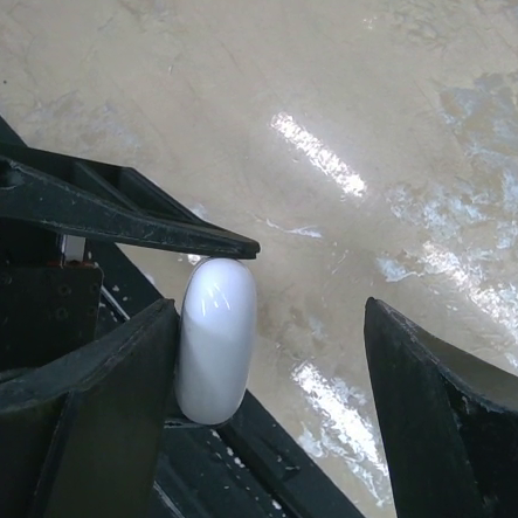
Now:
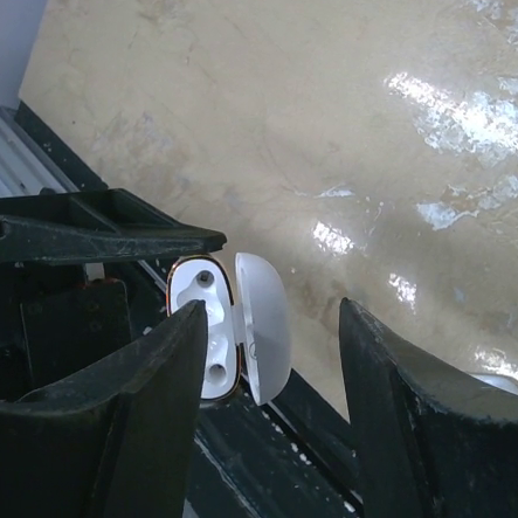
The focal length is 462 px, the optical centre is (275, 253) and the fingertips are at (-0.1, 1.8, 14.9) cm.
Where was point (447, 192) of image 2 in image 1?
[401, 253]
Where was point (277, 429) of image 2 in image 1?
[214, 434]
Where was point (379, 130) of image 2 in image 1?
[354, 190]
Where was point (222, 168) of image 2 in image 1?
[193, 182]
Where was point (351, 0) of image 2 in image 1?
[347, 76]
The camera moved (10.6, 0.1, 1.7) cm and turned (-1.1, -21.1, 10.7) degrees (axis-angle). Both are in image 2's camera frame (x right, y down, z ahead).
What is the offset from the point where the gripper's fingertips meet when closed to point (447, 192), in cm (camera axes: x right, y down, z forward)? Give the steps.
In image 1: (401, 253)
Lens distortion: small
Corrected for the turn = (401, 253) rotated by (1.1, 21.1, -10.7) degrees = (610, 197)
Shift in x = 610 − 447 = 163 px
Pixels from centre = 610 − 275 = 335 px
Depth = (focal length × move right − pixels from centre × move ahead) ÷ shift = (462 × 10.6 − 335 × 1.7) ÷ 163 = (4897.2 − 569.5) ÷ 163 = 4327.7 ÷ 163 = 26.6 cm
Right of the camera = (x − centre x) × depth ÷ focal length = (447 − 275) × 26.6 ÷ 462 = 9.9 cm
Down from the camera = (y − centre y) × depth ÷ focal length = (192 − 253) × 26.6 ÷ 462 = -3.5 cm
From the fingertips = (right, down, depth) − fingertips = (9.9, -3.5, 26.6) − (-0.1, 1.8, 14.9) = (10.0, -5.3, 11.7) cm
Would closing now pinch that exact spot? no
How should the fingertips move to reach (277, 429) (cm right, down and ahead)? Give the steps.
In image 1: (214, 434)
Lens distortion: small
Corrected for the turn = (214, 434) rotated by (1.1, 21.1, -10.7) degrees = (421, 422)
Shift in x = 421 − 277 = 144 px
Pixels from centre = 421 − 275 = 146 px
Depth = (focal length × move right − pixels from centre × move ahead) ÷ shift = (462 × 10.6 − 146 × 1.7) ÷ 144 = (4897.2 − 248.2) ÷ 144 = 4649 ÷ 144 = 32.3 cm
Right of the camera = (x − centre x) × depth ÷ focal length = (277 − 275) × 32.3 ÷ 462 = 0.1 cm
Down from the camera = (y − centre y) × depth ÷ focal length = (429 − 253) × 32.3 ÷ 462 = 12.3 cm
From the fingertips = (right, down, depth) − fingertips = (0.1, 12.3, 32.3) − (-0.1, 1.8, 14.9) = (0.2, 10.5, 17.4) cm
Would closing now pinch that exact spot? no
